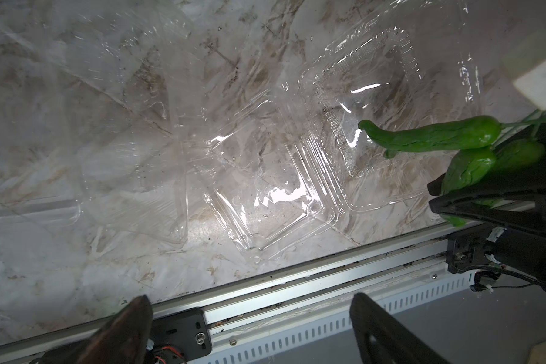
[request] Looking at the image, how far left or right of the fingertips is the pepper at [472, 162]? A rough figure will do.
[reply] The horizontal offset in the image from the tool tip to the pepper at [472, 162] is 0.16 metres right.
[request] What's the approach distance from the fingertips to the pepper at [472, 162]? A rough figure will do.
[reply] The fingertips would come level with the pepper at [472, 162] after a forward move of 0.08 metres.
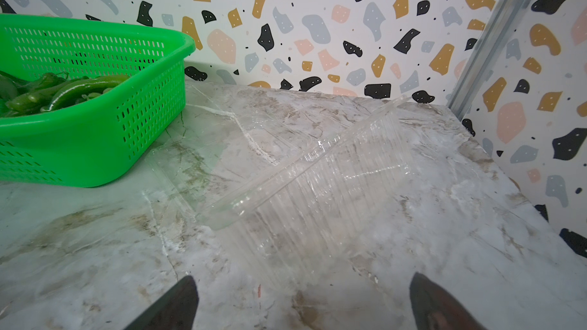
[request] Looking at the image, how far left or right of the fingertips is the container at [226, 179]? A rough figure will do.
[reply] The horizontal offset in the image from the tool tip to the container at [226, 179] is 0.09 metres left.
[request] What's the approach distance from the fingertips to the green basket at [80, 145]? A rough figure will do.
[reply] The fingertips would come level with the green basket after a forward move of 0.12 metres.
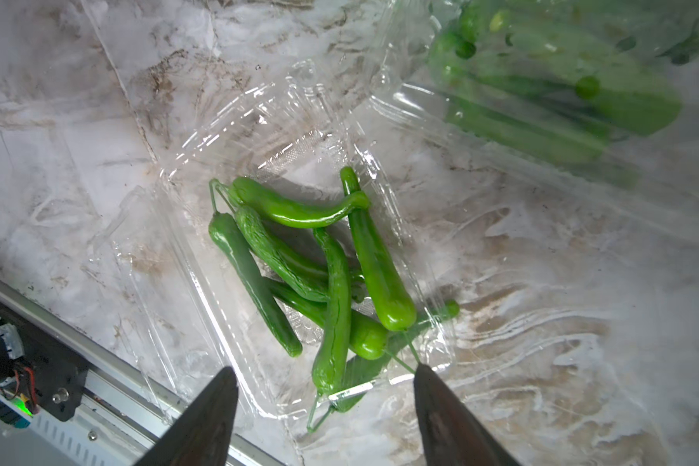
[request] Looking at the image, how far left or right of the fingertips is the pepper at [275, 207]? A rough figure will do.
[reply] The horizontal offset in the image from the tool tip to the pepper at [275, 207] is 0.04 metres left.
[request] What's the approach distance from the fingertips to the pepper at [275, 207]? A rough figure will do.
[reply] The fingertips would come level with the pepper at [275, 207] after a forward move of 0.11 metres.
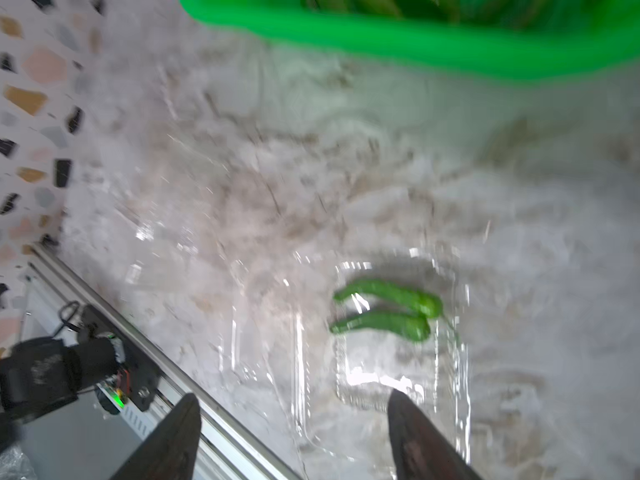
[request] Looking at the image, how far left or right of the fingertips is the pepper at [409, 327]? A rough figure will do.
[reply] The horizontal offset in the image from the tool tip to the pepper at [409, 327] is 0.09 metres right.
[request] What's the approach distance from the fingertips to the pepper at [409, 327]? A rough figure will do.
[reply] The fingertips would come level with the pepper at [409, 327] after a forward move of 0.11 metres.
